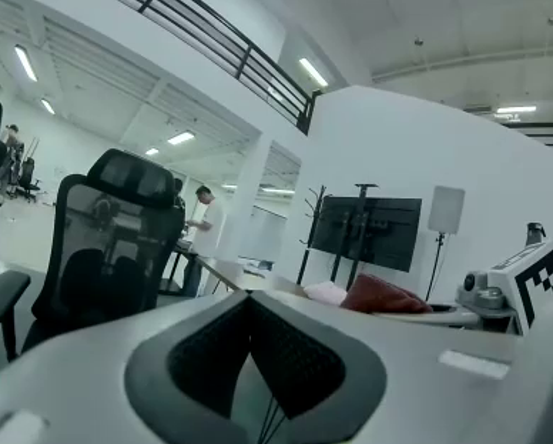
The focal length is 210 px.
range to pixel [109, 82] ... 2.285 m
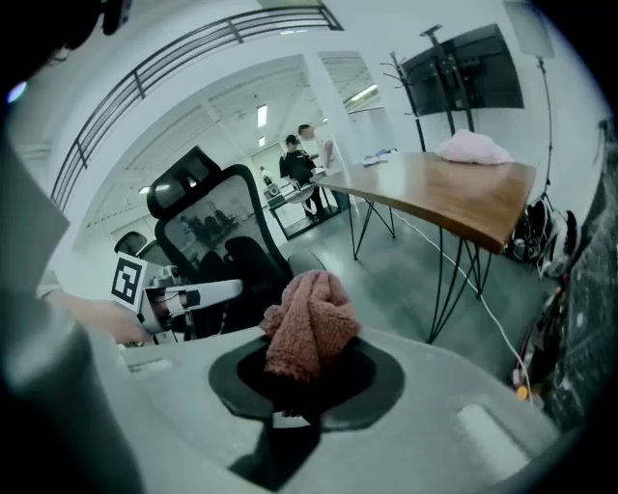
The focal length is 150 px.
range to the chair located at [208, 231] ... 0.513 m
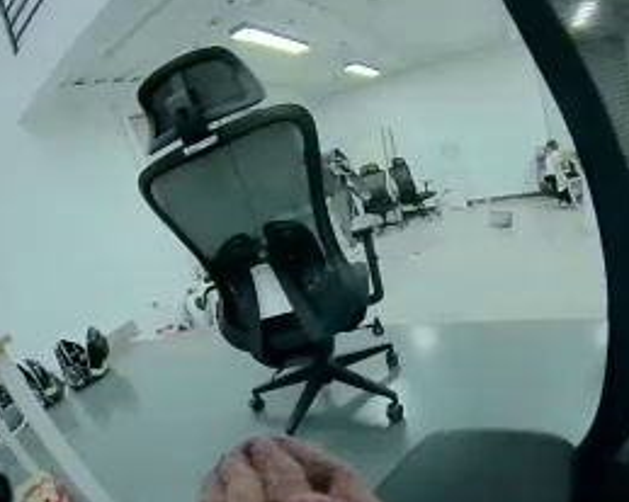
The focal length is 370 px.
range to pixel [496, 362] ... 1.325 m
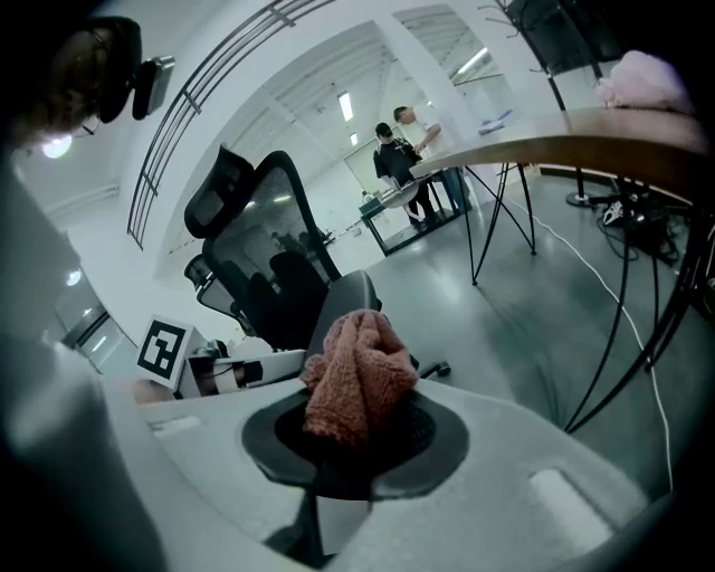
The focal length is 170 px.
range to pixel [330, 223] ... 6.414 m
